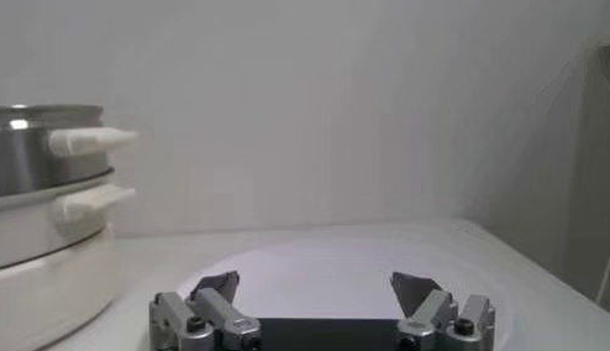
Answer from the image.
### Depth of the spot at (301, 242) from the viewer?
Close to 22.4 inches.

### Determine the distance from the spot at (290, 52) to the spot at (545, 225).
Roughly 20.7 inches in a straight line.

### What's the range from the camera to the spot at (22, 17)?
Its depth is about 25.9 inches.

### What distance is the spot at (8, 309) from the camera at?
It's about 13.0 inches away.

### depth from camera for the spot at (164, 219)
I'd estimate 27.8 inches.

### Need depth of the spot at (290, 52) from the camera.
Its depth is about 25.9 inches.

